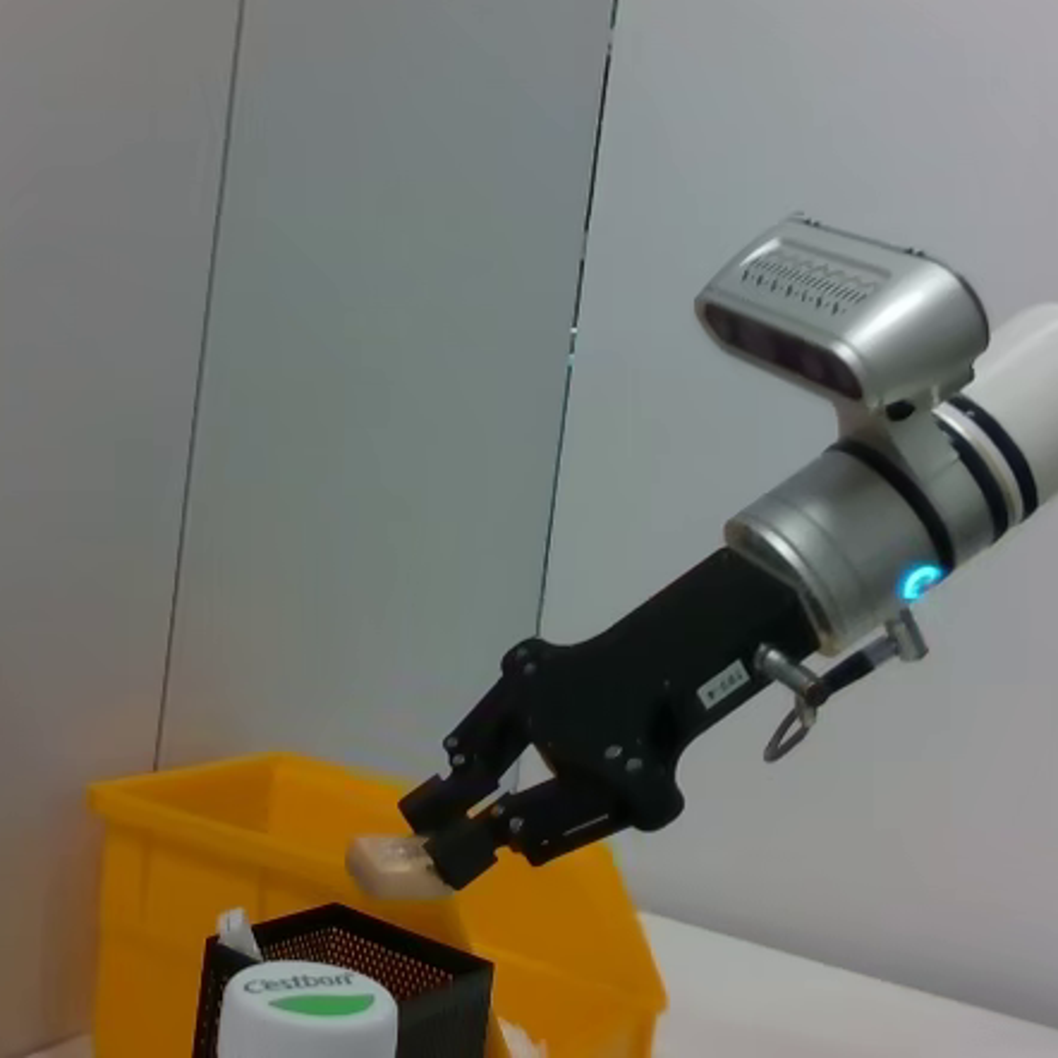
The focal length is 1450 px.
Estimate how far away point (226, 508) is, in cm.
70.1
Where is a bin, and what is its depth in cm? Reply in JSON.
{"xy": [209, 841], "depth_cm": 59.1}
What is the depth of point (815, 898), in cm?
92.7
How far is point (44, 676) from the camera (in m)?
0.611
